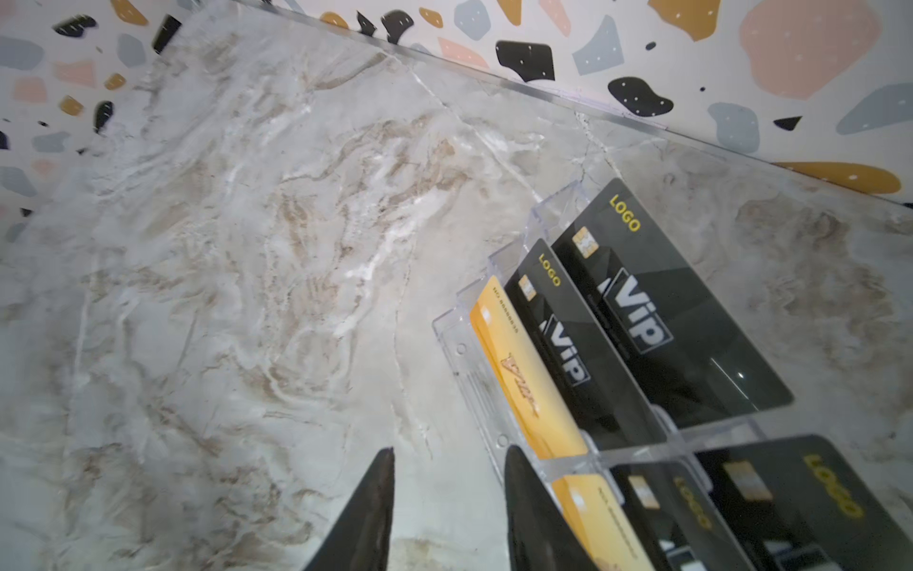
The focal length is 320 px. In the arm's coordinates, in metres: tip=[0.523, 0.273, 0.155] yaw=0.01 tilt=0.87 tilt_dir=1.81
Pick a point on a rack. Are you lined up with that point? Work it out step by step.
Rack: at (459, 340)
Spot straight below the gripper: (497, 438)
Offset right in the picture ≈ -0.024 m
Offset up in the picture ≈ 0.060 m
Picture right, in the arm's axes = (cos(yaw), sin(yaw)) = (cos(0.01), sin(0.01)) = (1.000, 0.010)
Picture up, in the arm's axes = (-sin(yaw), cos(yaw)) = (-0.010, 1.000)
Move = offset right × picture right + offset up × picture up = -0.024 × (1.000, 0.010) + 0.060 × (-0.010, 1.000) = (-0.025, 0.060) m
Goal = tip + move = (0.523, 0.273) + (-0.025, 0.060) = (0.498, 0.333) m
Length of the move = √((-0.025)² + 0.060²) = 0.065 m
Lined up (within 0.02 m)? 0.065 ≥ 0.02, so no
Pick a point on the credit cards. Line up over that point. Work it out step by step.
Credit cards: at (656, 321)
Spot straight below the gripper: (497, 438)
Offset right in the picture ≈ 0.074 m
Offset up in the picture ≈ 0.044 m
Picture right, in the arm's axes = (cos(yaw), sin(yaw)) = (cos(0.01), sin(0.01)) = (1.000, 0.010)
Picture up, in the arm's axes = (-sin(yaw), cos(yaw)) = (-0.010, 1.000)
Move = offset right × picture right + offset up × picture up = 0.074 × (1.000, 0.010) + 0.044 × (-0.010, 1.000) = (0.074, 0.045) m
Goal = tip + move = (0.523, 0.273) + (0.074, 0.045) = (0.597, 0.318) m
Length of the move = √(0.074² + 0.045²) = 0.087 m
Already lined up (within 0.02 m)? 0.087 ≥ 0.02, so no
